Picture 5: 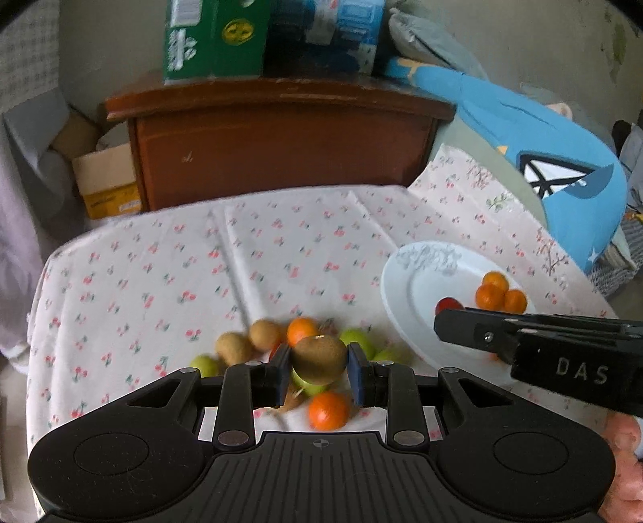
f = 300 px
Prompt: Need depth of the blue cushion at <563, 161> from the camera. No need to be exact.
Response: 262 mm

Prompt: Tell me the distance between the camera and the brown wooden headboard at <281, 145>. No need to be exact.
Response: 374 mm

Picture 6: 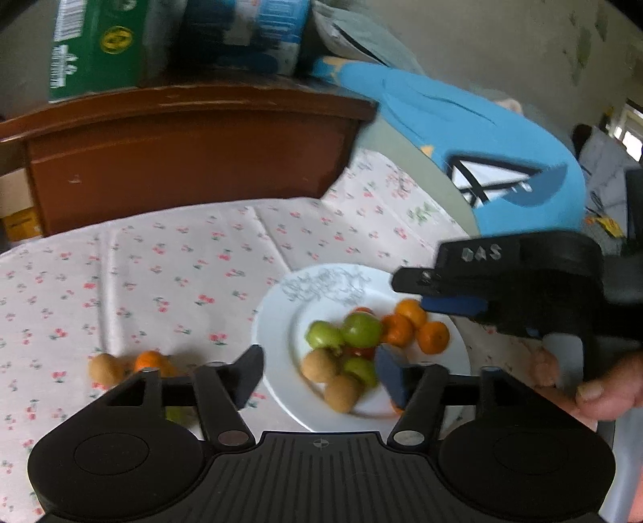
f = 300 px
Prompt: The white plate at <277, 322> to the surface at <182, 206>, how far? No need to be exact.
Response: 224 mm

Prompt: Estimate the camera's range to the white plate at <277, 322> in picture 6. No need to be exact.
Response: 263 mm

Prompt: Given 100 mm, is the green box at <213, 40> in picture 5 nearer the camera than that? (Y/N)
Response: N

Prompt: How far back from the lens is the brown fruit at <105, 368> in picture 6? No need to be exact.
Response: 174 mm

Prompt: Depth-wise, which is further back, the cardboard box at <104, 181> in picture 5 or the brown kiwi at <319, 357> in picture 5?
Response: the cardboard box

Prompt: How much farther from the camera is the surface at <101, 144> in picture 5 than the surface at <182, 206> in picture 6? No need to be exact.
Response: 122 mm

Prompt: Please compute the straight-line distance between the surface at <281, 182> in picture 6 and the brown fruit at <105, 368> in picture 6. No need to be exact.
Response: 335 mm

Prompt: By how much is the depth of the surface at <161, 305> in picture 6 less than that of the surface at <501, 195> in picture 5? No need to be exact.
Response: 108 mm

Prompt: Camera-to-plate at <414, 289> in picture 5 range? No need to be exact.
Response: 320 mm

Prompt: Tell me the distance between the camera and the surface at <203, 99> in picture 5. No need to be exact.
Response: 279 mm

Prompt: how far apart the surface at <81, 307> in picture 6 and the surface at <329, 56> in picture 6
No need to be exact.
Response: 592 mm

